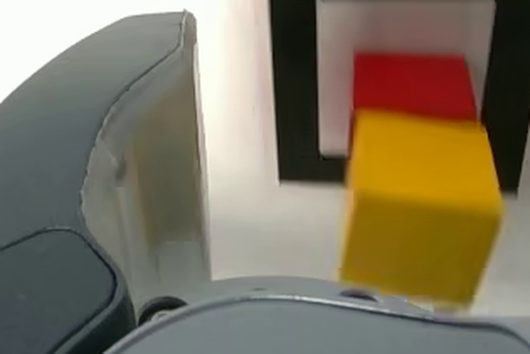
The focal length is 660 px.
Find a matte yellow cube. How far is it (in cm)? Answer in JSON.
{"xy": [424, 201], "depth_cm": 18.3}
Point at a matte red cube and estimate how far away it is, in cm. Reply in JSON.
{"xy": [429, 86], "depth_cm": 22.7}
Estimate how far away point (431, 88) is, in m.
0.226
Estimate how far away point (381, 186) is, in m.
0.187
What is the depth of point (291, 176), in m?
0.288
